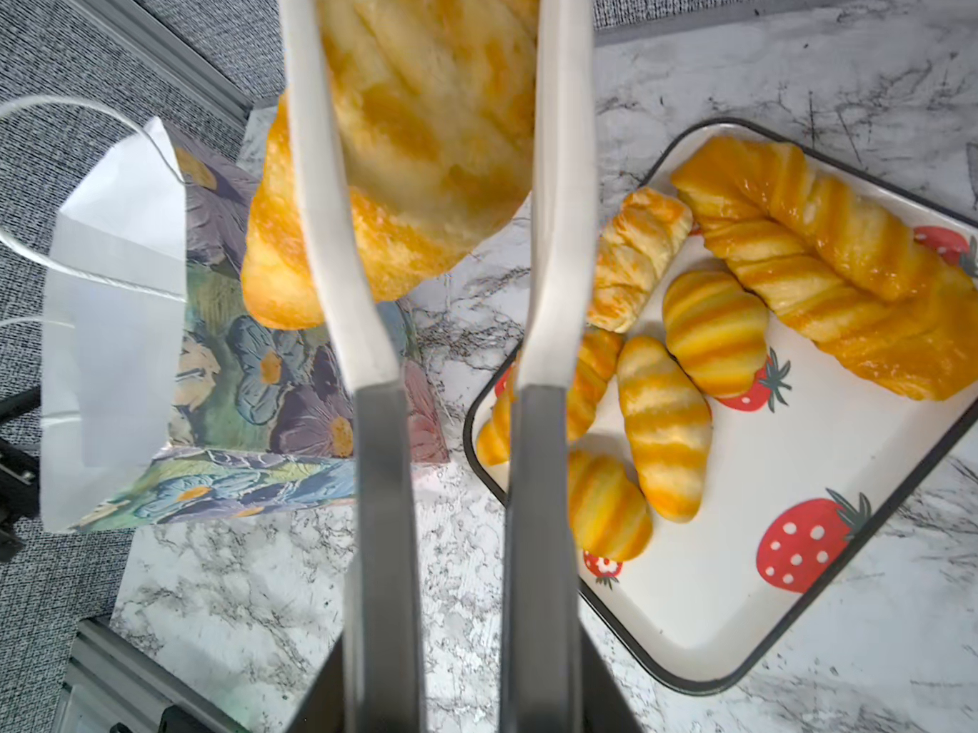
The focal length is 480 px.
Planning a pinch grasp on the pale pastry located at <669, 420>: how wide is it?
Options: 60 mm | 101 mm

60 mm

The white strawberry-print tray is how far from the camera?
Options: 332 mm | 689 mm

332 mm

